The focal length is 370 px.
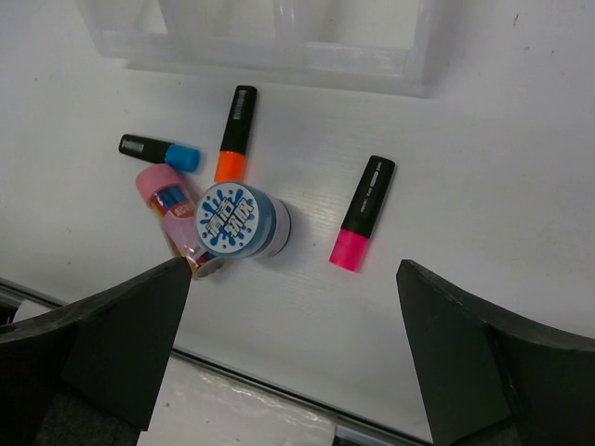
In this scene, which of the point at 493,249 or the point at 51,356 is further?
the point at 493,249

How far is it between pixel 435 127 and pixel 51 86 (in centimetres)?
48.4

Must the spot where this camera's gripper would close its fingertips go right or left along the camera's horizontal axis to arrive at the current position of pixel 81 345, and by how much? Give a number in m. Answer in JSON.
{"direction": "left", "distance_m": 0.044}

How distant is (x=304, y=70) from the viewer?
0.34 m

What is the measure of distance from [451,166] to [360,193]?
0.270 ft

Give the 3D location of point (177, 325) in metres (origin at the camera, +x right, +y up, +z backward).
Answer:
(-0.049, -0.040, -0.139)

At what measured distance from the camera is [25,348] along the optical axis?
0.07m

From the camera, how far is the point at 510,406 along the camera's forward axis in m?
0.07

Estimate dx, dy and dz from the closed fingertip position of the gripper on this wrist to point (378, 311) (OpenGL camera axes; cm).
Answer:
(7.0, -6.2, -17.3)

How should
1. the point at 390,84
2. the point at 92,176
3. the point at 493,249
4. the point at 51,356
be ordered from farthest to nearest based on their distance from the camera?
the point at 92,176
the point at 390,84
the point at 493,249
the point at 51,356

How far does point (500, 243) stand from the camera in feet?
0.98

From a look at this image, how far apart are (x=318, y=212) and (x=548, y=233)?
0.19 m

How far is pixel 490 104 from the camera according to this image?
313 mm

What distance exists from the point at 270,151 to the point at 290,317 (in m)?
0.16

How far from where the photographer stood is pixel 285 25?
31.2 cm

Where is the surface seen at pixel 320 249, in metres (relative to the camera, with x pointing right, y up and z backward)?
(0.014, -0.027, -0.343)

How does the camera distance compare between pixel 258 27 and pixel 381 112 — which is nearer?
pixel 381 112

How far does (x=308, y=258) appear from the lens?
34.6cm

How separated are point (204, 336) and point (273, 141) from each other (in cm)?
21.0

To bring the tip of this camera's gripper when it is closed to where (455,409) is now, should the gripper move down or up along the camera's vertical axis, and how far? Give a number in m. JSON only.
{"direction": "down", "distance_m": 0.029}

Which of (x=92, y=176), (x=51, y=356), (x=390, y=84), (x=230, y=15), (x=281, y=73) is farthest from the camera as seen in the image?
(x=92, y=176)

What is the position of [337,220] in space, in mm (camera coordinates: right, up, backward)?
(30, 0, -341)

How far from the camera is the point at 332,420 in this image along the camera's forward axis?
1.054ft

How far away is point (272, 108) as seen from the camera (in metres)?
0.37

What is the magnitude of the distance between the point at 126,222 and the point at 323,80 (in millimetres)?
267

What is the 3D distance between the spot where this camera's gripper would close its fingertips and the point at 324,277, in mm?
195

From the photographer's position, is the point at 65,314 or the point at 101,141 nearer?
the point at 65,314
